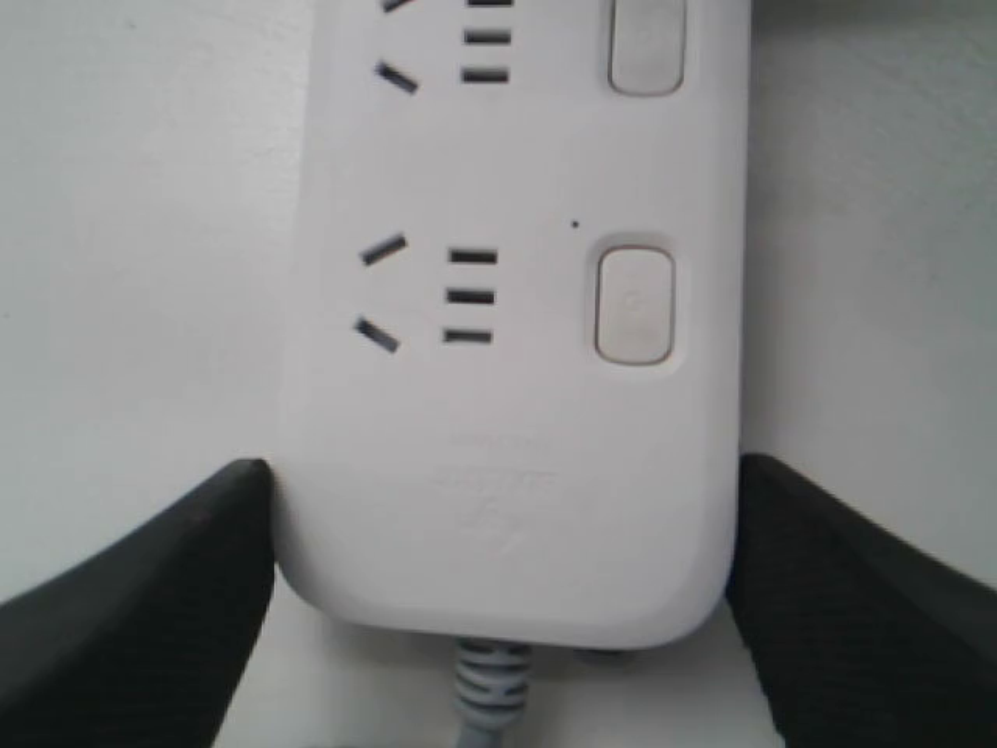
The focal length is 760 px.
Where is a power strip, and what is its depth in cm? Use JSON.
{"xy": [507, 460], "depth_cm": 11.1}
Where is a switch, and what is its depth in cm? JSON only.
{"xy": [634, 273], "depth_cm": 11.4}
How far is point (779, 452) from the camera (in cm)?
13.5
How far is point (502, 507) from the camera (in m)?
0.110
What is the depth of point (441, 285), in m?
0.117
